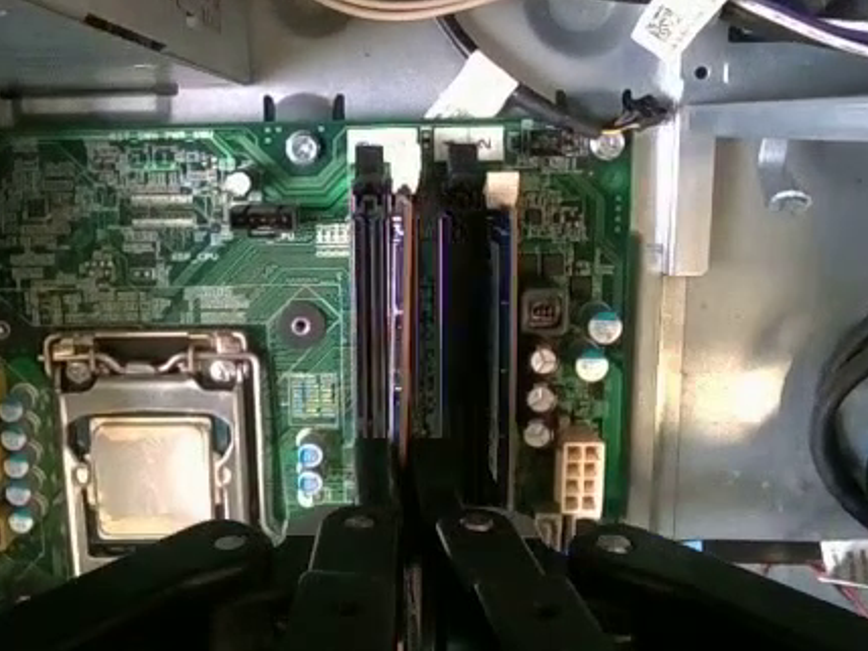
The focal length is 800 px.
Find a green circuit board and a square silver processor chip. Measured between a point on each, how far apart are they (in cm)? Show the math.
Green circuit board: pixel (84, 232), depth ~ 19.6 cm
Square silver processor chip: pixel (151, 461), depth ~ 19.9 cm
Offset across the image ~ 5.9 cm
Depth offset = 19.9 - 19.6 = 0.3 cm
Straight-line distance = sqrt(offset across the image**2 + depth offset**2) = sqrt(5.9**2 + 0.3**2) = 5.9 cm
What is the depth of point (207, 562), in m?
0.103
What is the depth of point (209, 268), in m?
0.197
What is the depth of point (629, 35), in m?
0.197
